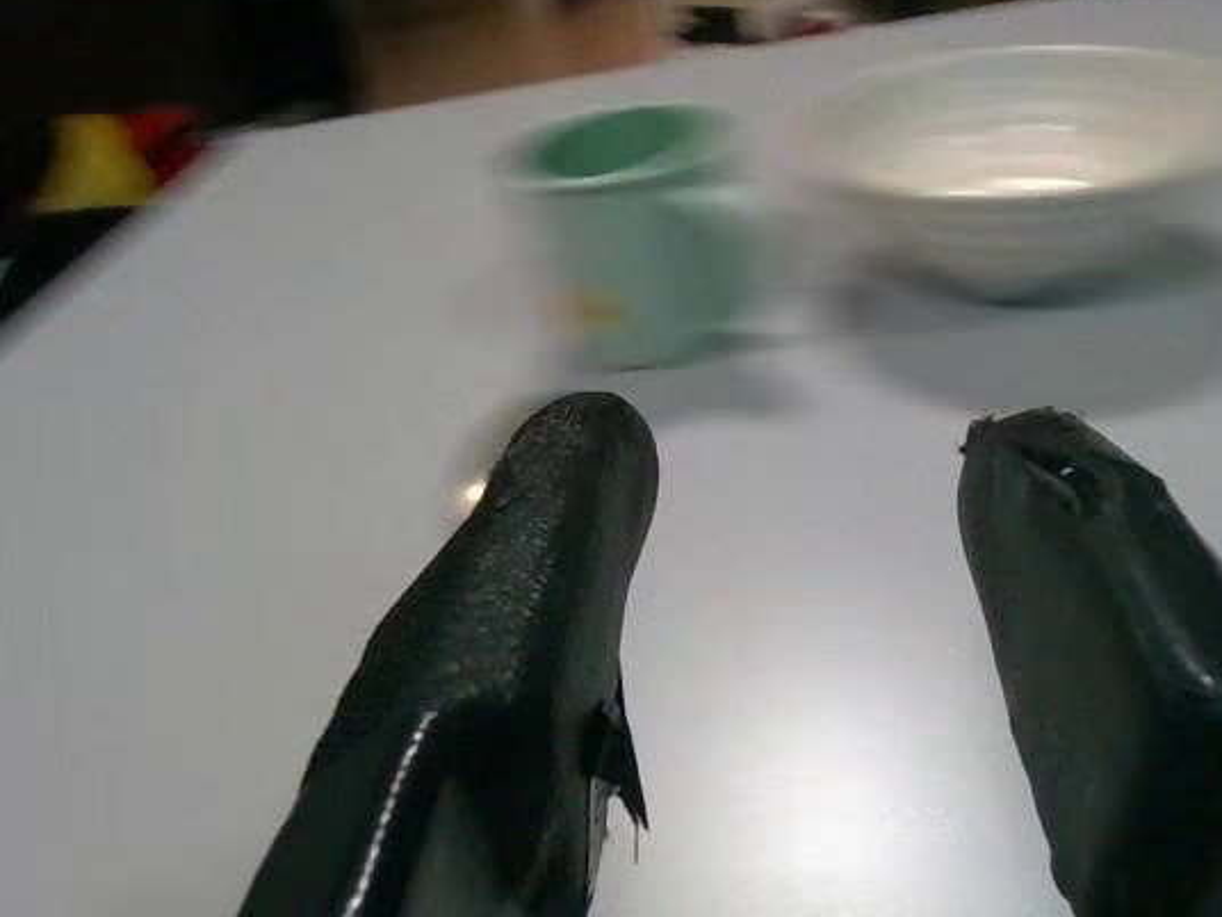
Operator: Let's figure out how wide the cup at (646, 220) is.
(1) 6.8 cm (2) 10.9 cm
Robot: (1) 6.8 cm
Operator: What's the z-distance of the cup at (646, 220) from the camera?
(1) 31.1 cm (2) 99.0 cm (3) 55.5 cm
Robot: (1) 31.1 cm
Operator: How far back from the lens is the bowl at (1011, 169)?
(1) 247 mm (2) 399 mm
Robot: (2) 399 mm
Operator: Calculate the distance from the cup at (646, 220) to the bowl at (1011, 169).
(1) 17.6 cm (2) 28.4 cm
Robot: (1) 17.6 cm
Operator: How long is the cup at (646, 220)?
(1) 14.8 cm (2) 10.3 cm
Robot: (2) 10.3 cm
